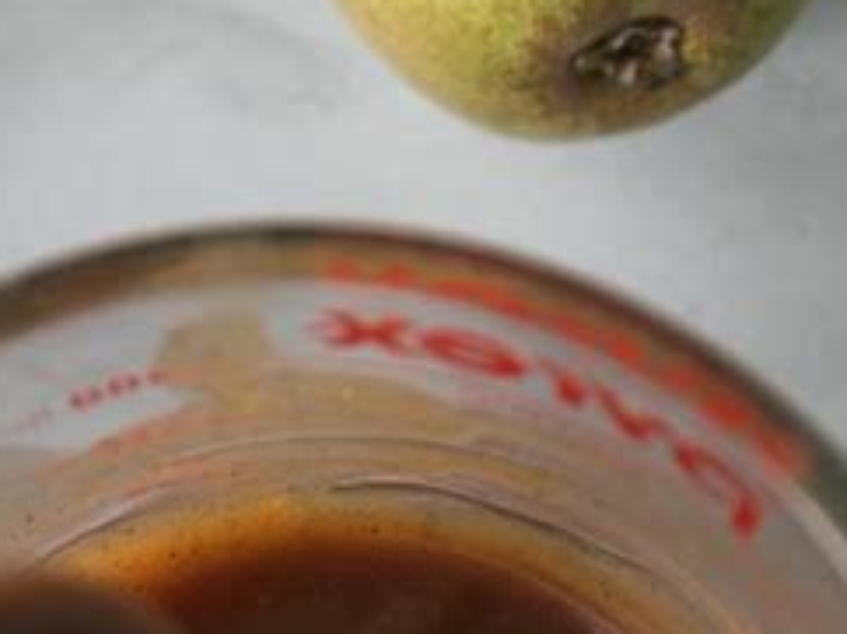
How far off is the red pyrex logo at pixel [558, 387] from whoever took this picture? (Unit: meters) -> About 0.402 m
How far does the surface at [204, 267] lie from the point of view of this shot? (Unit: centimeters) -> About 37.7 cm
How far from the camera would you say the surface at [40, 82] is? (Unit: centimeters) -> About 45.2 cm
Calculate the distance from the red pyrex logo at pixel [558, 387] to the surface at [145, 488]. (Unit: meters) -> About 0.041 m
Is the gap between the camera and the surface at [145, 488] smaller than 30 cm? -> No
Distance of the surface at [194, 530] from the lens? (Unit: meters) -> About 0.424 m
